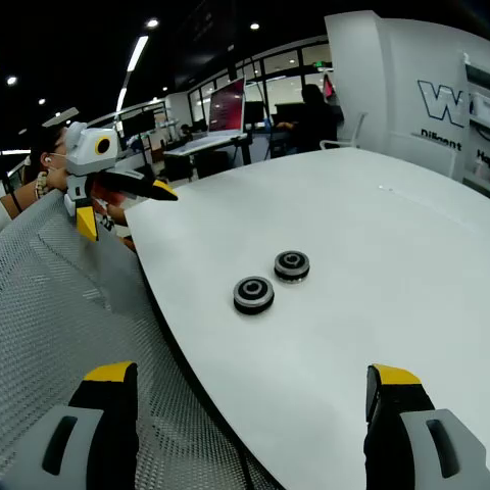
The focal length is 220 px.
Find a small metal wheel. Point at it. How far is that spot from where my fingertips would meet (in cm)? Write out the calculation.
Where the fingertips would meet: pixel (259, 356), depth: about 12.5 cm
Small metal wheel: pixel (253, 291), depth: about 22.1 cm
Ahead = object depth - fingertip depth = 22.1 - 12.5 = 9.6 cm
Right of the fingertips: about -0.3 cm
Down from the fingertips: about -2.8 cm
Total distance = sqrt(ahead^2 + right^2 + down^2) = sqrt(9.6^2 + (-0.3)^2 + (-2.8)^2) = 10.0 cm
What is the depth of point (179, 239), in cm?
35.5
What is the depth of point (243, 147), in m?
0.81
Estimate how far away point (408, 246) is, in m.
0.27
